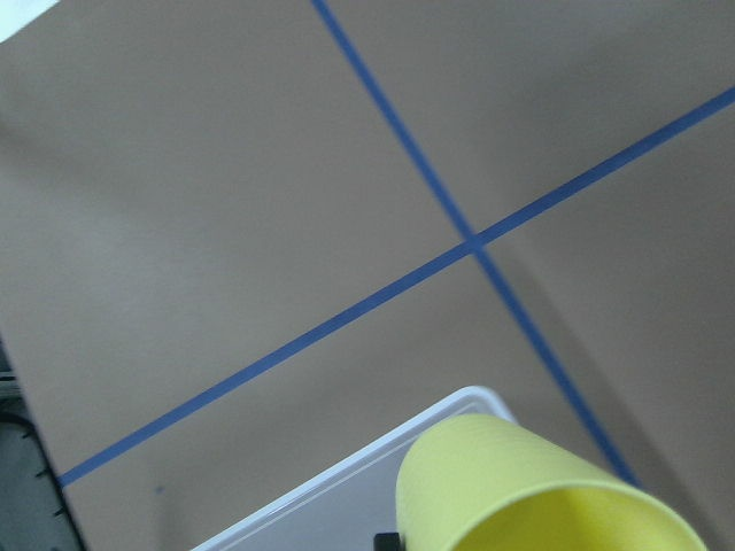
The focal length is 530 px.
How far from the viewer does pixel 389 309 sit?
15.51 inches

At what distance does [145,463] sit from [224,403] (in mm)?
78

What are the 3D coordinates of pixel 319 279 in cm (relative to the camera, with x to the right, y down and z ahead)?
(-3.7, 0.1, 40.6)

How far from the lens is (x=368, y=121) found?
0.42 m

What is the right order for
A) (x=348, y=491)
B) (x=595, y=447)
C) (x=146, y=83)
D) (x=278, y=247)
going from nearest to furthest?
(x=595, y=447) < (x=348, y=491) < (x=278, y=247) < (x=146, y=83)

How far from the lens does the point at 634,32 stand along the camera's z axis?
39.1cm

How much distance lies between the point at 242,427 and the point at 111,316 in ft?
0.47

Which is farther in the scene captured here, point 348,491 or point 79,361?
point 79,361

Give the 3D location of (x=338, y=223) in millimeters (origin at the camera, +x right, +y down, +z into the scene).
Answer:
(-23, -43, 410)

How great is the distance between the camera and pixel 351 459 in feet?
1.26

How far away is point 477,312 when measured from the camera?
38.3 cm

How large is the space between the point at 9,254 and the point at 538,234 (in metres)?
0.44

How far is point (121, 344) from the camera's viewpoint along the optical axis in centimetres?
42.8

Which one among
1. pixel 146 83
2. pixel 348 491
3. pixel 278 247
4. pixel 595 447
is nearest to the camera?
pixel 595 447

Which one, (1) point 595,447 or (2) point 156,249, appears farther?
(2) point 156,249

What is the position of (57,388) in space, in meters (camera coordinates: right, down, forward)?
(-0.252, 0.089, 0.432)

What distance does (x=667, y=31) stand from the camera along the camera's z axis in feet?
1.27

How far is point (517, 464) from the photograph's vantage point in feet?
0.57

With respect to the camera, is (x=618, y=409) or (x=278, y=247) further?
(x=278, y=247)

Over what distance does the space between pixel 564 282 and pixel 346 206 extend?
16.9 cm

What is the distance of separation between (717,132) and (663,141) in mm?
37

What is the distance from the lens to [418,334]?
388mm

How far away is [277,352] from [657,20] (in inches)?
14.69
